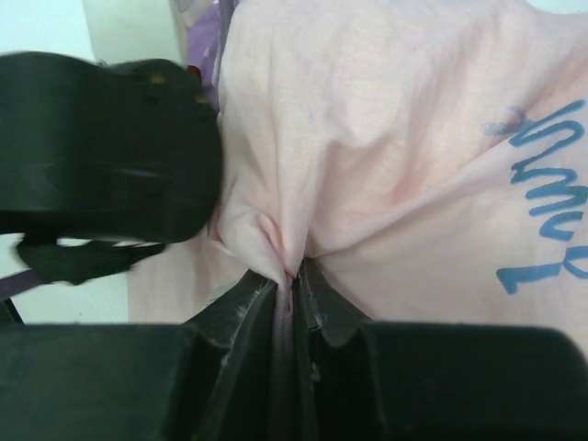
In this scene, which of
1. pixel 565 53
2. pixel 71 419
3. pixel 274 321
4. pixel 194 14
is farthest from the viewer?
pixel 194 14

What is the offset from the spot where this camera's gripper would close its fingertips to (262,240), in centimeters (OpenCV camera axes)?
(-0.8, -1.1, -1.8)

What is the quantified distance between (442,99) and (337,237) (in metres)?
0.07

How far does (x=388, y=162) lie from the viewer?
0.510ft

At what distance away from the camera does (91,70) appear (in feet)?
0.38

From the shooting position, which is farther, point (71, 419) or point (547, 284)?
point (547, 284)

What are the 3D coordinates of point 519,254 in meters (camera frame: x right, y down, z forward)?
(0.103, 0.015, 0.162)

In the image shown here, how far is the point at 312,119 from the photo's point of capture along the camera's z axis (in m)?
0.15

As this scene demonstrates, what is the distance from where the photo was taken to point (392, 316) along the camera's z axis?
17.4 centimetres

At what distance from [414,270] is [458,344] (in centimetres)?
14.5

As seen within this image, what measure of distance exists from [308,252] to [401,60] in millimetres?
92

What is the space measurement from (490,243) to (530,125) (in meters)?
0.05

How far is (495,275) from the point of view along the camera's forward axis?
6.53 inches

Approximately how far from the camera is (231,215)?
0.473 ft

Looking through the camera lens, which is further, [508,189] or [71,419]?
[508,189]

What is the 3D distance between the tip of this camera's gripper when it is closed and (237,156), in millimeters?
51

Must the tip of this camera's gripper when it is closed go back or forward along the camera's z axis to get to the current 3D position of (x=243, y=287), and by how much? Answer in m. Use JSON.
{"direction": "back", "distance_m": 0.044}

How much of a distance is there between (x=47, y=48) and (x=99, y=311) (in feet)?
0.88

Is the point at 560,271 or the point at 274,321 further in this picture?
the point at 560,271

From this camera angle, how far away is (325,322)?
79 mm

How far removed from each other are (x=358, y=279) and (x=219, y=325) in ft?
0.35

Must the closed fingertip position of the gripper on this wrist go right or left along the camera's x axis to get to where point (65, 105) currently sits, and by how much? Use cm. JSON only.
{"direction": "left", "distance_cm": 6.7}

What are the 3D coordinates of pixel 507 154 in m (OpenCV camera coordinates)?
(0.092, -0.028, 0.153)

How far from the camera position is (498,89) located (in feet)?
0.51

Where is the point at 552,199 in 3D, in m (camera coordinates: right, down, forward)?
(0.115, -0.009, 0.157)

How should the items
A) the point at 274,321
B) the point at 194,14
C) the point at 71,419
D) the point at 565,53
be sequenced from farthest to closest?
the point at 194,14 > the point at 565,53 > the point at 274,321 > the point at 71,419

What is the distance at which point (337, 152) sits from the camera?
0.15 metres
